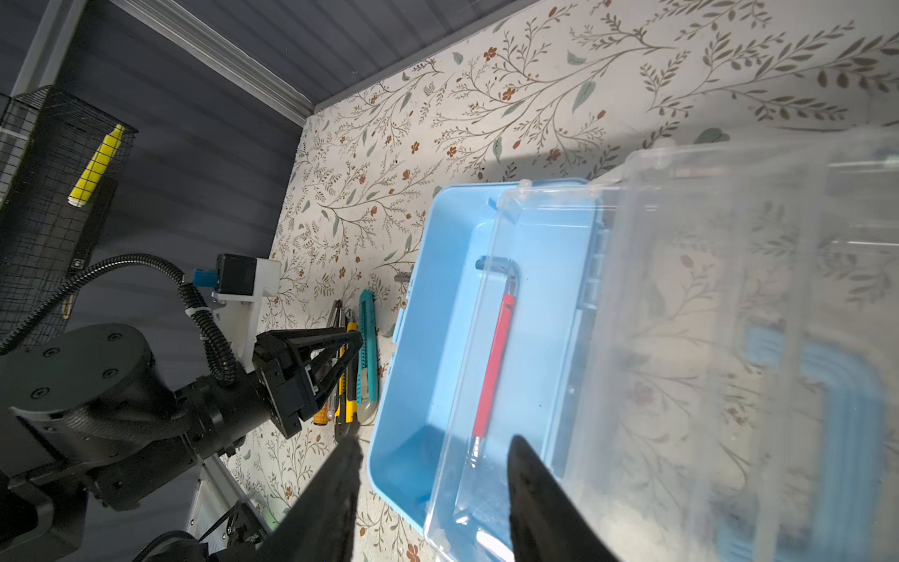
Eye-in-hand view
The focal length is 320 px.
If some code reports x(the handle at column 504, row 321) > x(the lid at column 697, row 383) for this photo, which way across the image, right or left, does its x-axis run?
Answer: left
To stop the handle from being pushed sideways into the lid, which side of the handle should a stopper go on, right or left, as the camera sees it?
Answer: right
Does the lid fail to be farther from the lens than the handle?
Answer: yes
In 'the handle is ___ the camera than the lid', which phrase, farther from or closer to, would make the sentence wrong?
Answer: closer to
